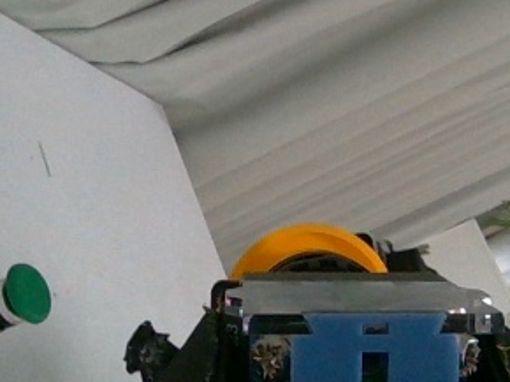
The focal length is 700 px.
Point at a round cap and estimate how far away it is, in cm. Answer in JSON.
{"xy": [25, 287], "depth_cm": 41.7}
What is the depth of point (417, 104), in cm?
117.3
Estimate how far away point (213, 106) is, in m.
1.037
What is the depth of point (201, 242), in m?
0.985
